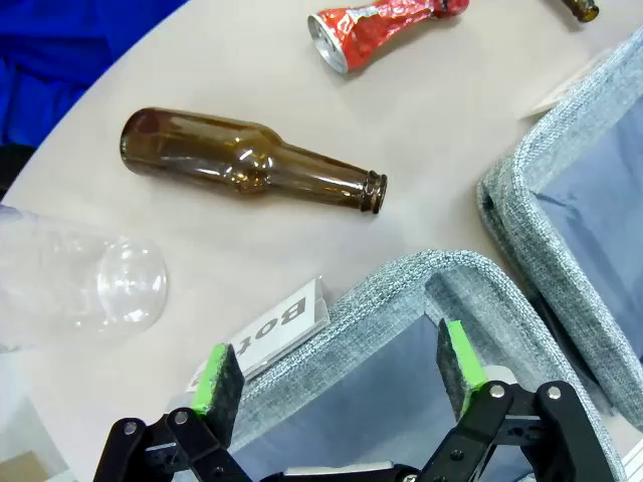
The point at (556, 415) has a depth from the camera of 0.076 m.
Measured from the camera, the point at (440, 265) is 0.169 m away.
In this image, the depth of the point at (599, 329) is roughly 0.139 m.
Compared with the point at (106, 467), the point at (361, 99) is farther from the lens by 0.189 m.
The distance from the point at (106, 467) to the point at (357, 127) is 0.252 m.
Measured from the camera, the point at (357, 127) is 0.258 m away.
